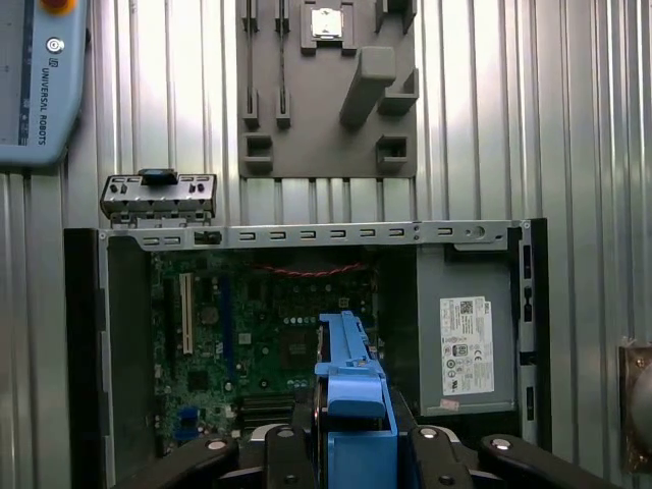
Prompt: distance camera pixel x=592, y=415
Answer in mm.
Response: 500 mm

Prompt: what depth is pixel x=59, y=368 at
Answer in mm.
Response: 448 mm

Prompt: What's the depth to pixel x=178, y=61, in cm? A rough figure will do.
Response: 46 cm

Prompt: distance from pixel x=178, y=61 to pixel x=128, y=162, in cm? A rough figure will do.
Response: 13 cm

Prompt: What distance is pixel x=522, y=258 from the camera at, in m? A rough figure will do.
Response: 0.31 m

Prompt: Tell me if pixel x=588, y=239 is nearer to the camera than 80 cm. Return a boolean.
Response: true

